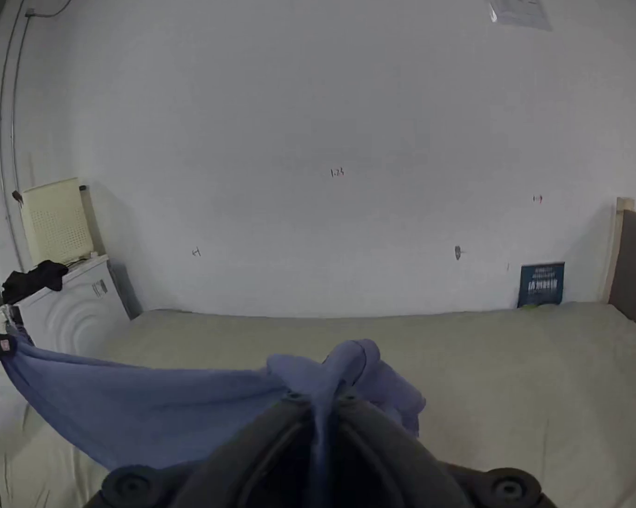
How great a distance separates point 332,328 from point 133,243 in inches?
43.34

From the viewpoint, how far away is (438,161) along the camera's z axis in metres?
0.665

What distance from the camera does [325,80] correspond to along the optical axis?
26.68 inches

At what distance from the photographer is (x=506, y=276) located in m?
0.697

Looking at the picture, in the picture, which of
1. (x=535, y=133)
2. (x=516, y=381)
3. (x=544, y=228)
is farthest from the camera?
(x=544, y=228)

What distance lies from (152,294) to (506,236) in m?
1.583

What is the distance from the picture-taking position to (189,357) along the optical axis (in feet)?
2.480

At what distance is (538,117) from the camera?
0.519 metres

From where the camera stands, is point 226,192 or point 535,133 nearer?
point 535,133

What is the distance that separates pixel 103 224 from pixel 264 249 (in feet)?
3.654

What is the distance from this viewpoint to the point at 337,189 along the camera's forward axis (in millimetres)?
779

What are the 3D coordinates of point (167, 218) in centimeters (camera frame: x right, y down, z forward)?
(-64.9, -15.7, 102.2)

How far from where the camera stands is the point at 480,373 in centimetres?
47.4

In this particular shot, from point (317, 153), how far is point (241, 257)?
466 millimetres

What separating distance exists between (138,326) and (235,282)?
1.837 ft

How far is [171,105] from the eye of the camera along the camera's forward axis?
2.760ft

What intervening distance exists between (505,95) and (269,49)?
2.377 feet

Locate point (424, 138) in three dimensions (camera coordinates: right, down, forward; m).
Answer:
(0.294, -0.326, 0.656)

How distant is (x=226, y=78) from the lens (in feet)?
2.464

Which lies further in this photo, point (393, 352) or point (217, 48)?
point (217, 48)

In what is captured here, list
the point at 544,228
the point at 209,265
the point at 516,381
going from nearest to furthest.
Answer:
the point at 516,381 < the point at 544,228 < the point at 209,265

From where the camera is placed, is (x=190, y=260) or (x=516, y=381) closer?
(x=516, y=381)

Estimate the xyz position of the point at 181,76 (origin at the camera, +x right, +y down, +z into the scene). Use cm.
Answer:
(-52.9, -69.2, 78.8)
